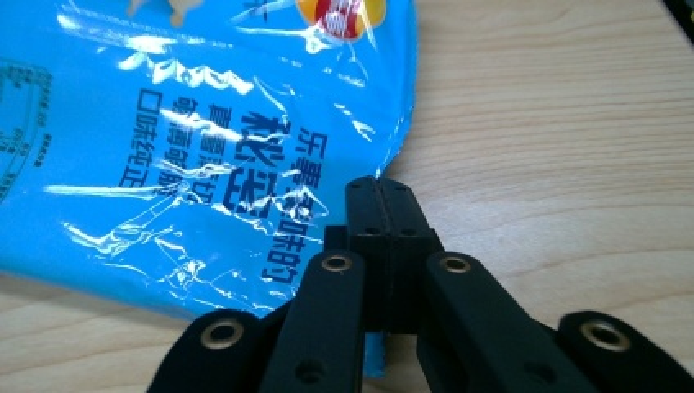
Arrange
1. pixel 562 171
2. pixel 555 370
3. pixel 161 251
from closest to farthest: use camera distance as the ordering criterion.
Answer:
pixel 555 370 < pixel 161 251 < pixel 562 171

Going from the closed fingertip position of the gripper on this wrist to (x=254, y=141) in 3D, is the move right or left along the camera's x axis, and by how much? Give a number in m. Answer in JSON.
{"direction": "left", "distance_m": 0.044}

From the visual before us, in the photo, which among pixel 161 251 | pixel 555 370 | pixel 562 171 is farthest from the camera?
pixel 562 171

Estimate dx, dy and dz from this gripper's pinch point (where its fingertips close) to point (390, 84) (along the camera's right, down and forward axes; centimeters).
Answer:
(0.9, -5.2, 3.3)

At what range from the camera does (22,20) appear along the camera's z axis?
0.140 meters

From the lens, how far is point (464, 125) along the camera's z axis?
158mm

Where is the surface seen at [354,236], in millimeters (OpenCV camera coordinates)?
(2, 9, 78)

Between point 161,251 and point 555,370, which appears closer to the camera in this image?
point 555,370

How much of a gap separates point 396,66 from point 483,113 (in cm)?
4.6

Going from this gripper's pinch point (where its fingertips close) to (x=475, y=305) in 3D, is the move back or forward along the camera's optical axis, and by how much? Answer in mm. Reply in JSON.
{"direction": "back", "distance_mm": 51}

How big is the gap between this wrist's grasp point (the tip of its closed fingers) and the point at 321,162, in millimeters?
29

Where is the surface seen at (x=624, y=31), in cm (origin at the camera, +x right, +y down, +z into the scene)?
(13.4, -7.9, 17.0)

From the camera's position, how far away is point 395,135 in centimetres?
12.9

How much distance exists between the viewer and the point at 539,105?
16.0 centimetres

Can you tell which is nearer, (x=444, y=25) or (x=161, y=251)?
(x=161, y=251)

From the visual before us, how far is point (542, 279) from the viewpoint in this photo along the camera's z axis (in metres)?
0.135

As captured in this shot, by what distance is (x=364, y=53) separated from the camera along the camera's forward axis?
5.87 inches

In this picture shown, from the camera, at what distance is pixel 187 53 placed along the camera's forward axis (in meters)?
0.145

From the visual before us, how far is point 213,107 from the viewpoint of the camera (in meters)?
0.140

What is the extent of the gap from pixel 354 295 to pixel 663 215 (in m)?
0.149

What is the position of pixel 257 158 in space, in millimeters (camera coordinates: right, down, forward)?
(-34, -15, 137)

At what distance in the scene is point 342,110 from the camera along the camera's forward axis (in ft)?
0.468

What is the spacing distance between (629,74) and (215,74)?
0.185 m

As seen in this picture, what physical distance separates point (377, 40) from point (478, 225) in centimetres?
8.8

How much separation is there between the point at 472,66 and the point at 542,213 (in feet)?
0.246

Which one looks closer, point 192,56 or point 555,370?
point 555,370

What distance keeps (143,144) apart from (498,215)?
0.138 metres
